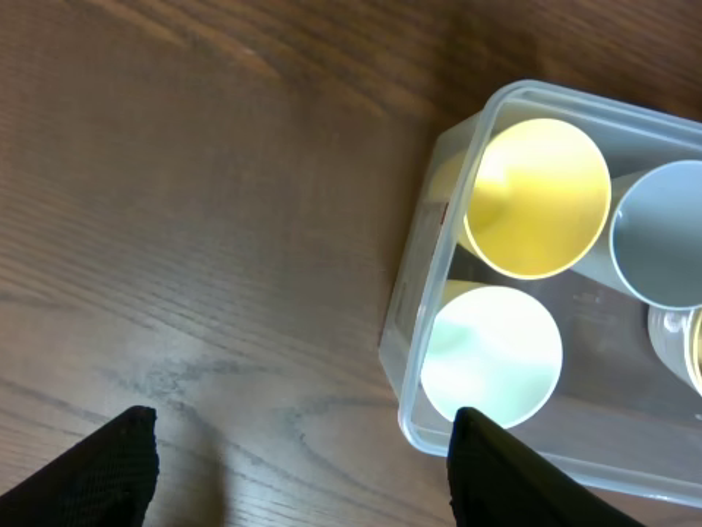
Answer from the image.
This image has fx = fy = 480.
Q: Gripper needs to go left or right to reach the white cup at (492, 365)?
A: right
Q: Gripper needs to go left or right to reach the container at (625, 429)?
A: right
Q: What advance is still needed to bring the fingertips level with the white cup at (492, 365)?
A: ~12.7 centimeters
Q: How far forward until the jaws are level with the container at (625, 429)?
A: ~19.3 centimeters
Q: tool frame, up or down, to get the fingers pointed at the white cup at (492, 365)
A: down
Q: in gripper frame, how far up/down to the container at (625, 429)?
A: down by 19.5 centimeters
